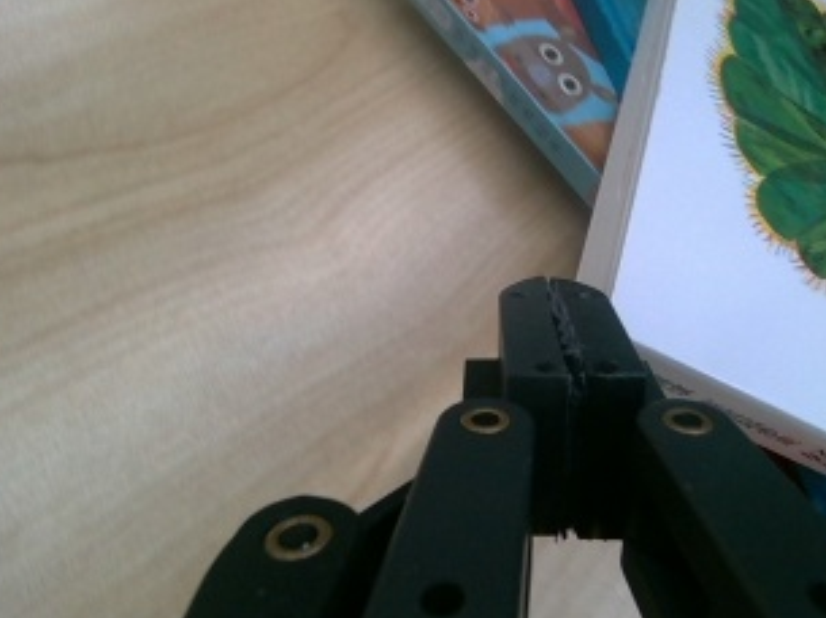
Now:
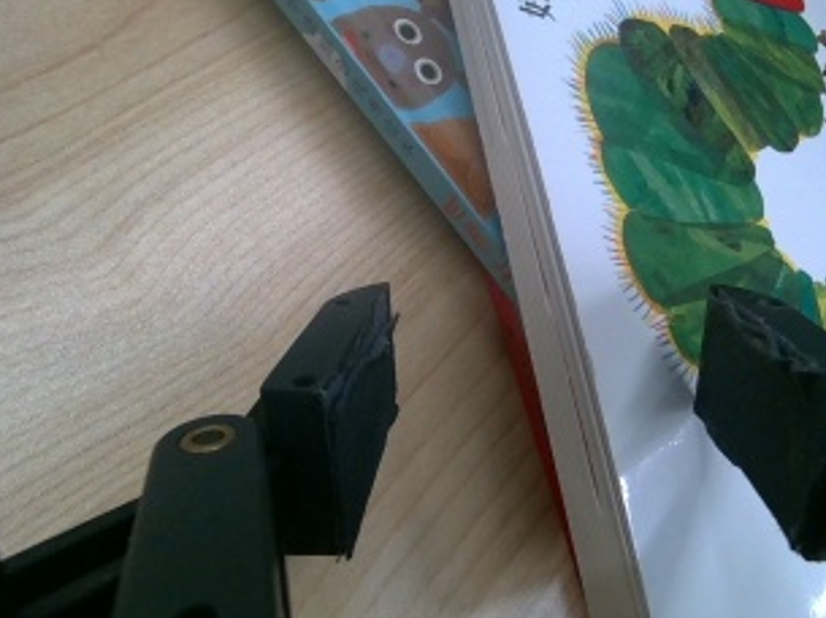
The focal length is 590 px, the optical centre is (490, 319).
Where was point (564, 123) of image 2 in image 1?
[698, 109]
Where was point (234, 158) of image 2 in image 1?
[410, 163]
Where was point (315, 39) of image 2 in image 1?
[476, 64]
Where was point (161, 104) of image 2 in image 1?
[355, 122]
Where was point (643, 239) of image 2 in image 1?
[775, 203]
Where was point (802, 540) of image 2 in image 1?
on the gripper
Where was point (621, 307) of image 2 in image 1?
[763, 257]
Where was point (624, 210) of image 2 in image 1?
[756, 179]
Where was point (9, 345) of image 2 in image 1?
[255, 303]
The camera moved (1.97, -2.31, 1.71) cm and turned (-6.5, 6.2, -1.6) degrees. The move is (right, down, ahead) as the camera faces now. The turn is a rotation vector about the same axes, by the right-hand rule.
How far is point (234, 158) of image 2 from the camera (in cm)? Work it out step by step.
Match in image 1: (410, 163)
Lens distortion: small
With the camera's turn undone = (410, 163) rotated by (6.5, -6.2, 1.6) degrees = (345, 81)
Shift in x = 345 − 234 = 111 px
Pixels from centre = 345 − 490 = -145 px
Depth = (focal length × move right − pixels from centre × move ahead) / shift = (590 × 1.97 − (-145) × 1.71) / 111 = (1162.3 − (-247.95)) / 111 = 1410.25 / 111 = 12.7 cm
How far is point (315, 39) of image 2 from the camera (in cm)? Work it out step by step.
Match in image 1: (476, 64)
Lens distortion: small
With the camera's turn undone = (476, 64) rotated by (6.5, -6.2, 1.6) degrees = (418, -24)
Shift in x = 418 − 315 = 103 px
Pixels from centre = 418 − 490 = -72 px
Depth = (focal length × move right − pixels from centre × move ahead) / shift = (590 × 1.97 − (-72) × 1.71) / 103 = (1162.3 − (-123.12)) / 103 = 1285.42 / 103 = 12.5 cm
